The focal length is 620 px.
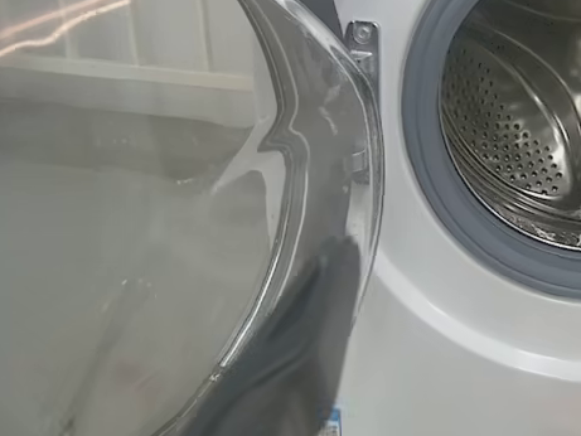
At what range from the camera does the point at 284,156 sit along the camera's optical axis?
420 mm

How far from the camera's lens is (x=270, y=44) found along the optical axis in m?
0.382

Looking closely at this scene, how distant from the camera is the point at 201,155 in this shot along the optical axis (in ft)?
1.234

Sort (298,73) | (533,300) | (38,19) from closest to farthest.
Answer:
(38,19) → (298,73) → (533,300)

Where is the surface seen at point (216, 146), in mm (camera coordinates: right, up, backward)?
(-40, 41, -383)

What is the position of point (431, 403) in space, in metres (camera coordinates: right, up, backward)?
(0.143, -0.194, -0.623)

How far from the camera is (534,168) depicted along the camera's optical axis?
33.64 inches

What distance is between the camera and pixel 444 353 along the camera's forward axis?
0.591m

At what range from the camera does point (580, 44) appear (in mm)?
761

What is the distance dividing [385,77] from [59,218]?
0.976ft

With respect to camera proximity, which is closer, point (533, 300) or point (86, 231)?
point (86, 231)

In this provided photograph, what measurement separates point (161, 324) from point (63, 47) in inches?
6.45

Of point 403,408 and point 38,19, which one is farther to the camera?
point 403,408

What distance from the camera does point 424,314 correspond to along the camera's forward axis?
0.587 meters

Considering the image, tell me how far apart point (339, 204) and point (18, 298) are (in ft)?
0.608

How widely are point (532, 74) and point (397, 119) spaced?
384 millimetres

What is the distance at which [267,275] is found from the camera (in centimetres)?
44.7

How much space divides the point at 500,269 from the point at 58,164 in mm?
384

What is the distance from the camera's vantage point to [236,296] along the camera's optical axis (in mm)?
433

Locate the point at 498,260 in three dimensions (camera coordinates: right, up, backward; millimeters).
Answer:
(191, -42, -549)

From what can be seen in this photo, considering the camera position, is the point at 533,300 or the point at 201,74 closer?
the point at 201,74

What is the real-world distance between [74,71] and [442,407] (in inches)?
18.81

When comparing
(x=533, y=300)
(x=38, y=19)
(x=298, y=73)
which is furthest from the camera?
(x=533, y=300)
